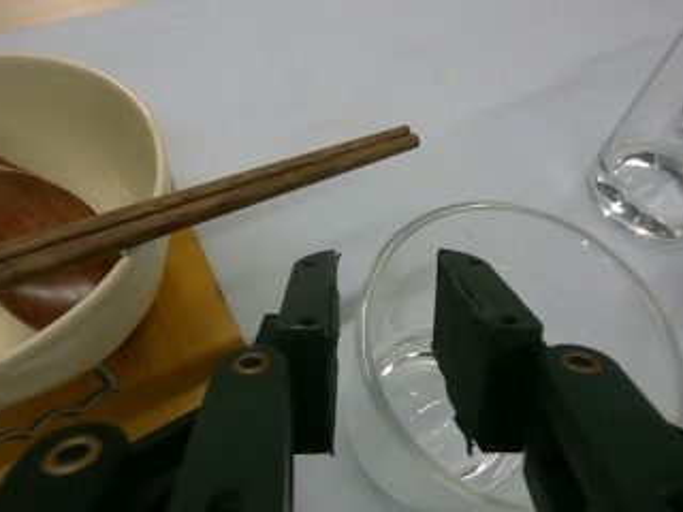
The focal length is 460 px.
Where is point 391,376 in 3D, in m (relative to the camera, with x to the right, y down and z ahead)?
(0.020, 0.047, 0.182)

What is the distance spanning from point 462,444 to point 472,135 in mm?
164

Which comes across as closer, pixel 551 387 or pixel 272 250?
pixel 551 387

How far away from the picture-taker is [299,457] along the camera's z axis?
164 mm

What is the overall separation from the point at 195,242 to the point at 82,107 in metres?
0.066

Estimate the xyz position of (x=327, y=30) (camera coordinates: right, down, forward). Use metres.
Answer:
(-0.009, -0.144, 0.294)

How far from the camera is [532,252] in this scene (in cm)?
21.3

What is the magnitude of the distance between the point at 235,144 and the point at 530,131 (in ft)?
0.536

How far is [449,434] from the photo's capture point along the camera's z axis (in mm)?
172

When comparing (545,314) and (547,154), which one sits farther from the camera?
(547,154)

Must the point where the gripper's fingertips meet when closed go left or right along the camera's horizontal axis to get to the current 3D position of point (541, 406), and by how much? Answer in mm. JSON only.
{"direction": "right", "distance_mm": 19}

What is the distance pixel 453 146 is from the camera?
25.0cm

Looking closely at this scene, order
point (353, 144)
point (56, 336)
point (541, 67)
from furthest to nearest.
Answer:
point (541, 67), point (353, 144), point (56, 336)

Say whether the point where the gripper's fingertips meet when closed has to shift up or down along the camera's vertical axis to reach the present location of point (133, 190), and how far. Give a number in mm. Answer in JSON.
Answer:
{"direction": "up", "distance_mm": 33}

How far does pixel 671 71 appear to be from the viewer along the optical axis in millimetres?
178

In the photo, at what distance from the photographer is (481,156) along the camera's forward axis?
0.247 metres

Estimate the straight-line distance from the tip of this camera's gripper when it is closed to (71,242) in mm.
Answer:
80

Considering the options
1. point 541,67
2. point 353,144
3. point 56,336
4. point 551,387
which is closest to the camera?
point 551,387

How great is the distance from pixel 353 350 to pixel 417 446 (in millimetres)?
43

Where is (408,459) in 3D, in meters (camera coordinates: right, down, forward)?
(0.024, 0.073, 0.164)

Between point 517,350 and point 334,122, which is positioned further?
point 334,122

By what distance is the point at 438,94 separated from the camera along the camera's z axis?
271 mm

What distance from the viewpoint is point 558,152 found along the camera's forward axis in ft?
0.829

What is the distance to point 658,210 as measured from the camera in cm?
21.3

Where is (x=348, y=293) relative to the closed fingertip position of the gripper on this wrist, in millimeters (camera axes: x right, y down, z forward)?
(-8, 8, 86)

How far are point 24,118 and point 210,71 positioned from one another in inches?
4.59
